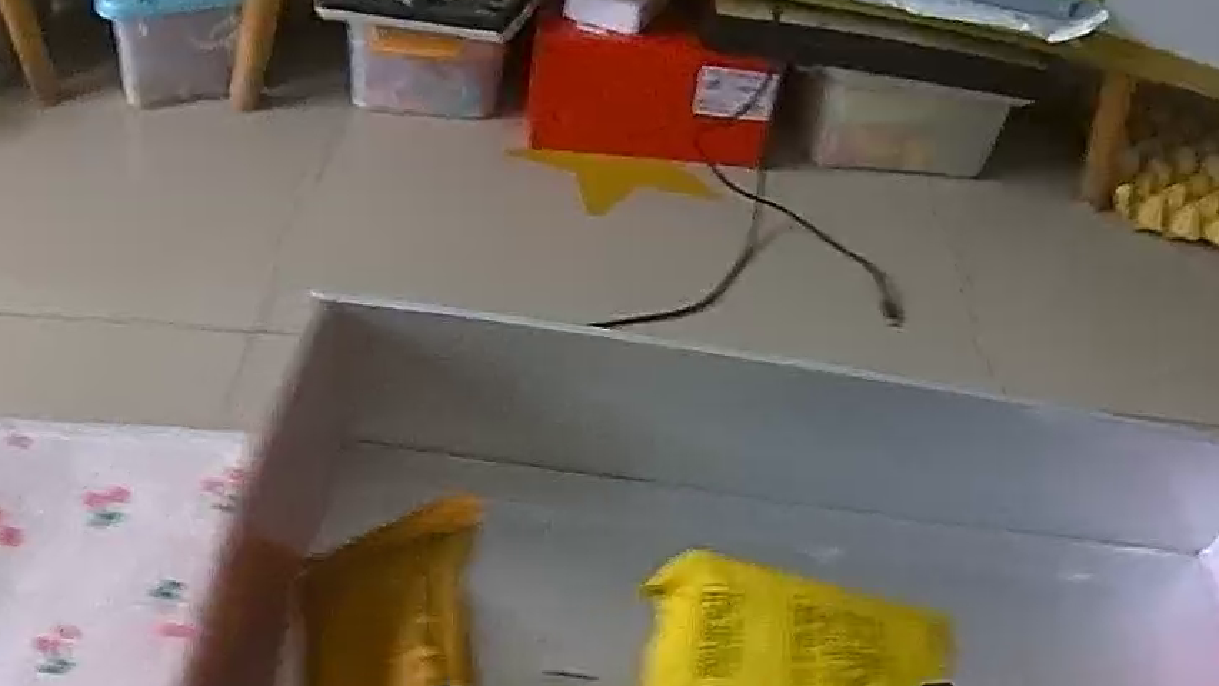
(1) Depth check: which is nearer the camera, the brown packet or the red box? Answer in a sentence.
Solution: In this photo, of the brown packet and the red box, the one closer to the camera is the brown packet.
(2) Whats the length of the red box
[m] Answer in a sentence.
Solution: The object referred to as the red box is roughly 0.225 m long.
